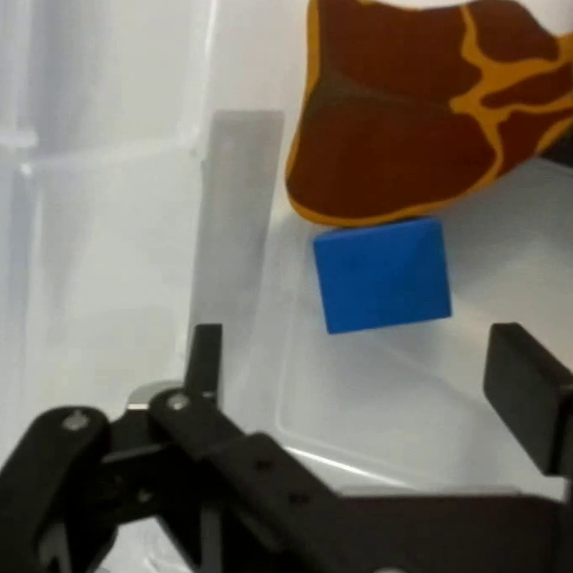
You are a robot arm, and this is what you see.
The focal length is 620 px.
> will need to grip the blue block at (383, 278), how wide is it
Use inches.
1.5 in
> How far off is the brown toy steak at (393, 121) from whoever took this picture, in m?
0.172 m
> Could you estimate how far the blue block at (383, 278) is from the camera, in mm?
180 mm
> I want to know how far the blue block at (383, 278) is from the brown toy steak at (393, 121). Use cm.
4.5 cm
